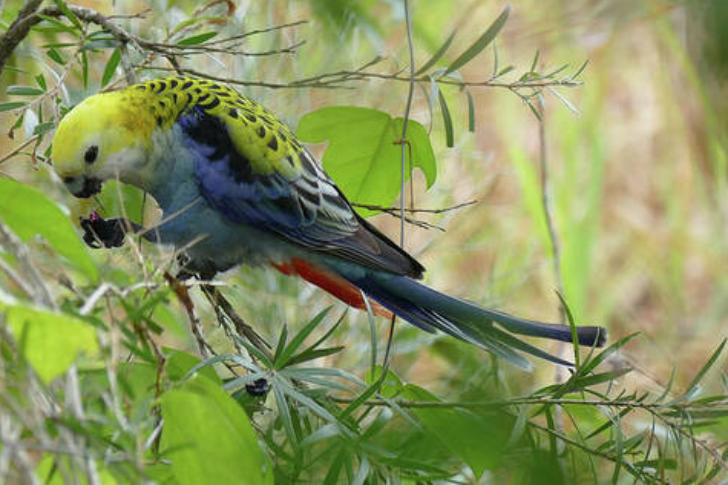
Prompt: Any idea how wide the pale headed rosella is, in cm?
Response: about 7.6 cm

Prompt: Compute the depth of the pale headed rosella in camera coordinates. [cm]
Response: about 65.6 cm

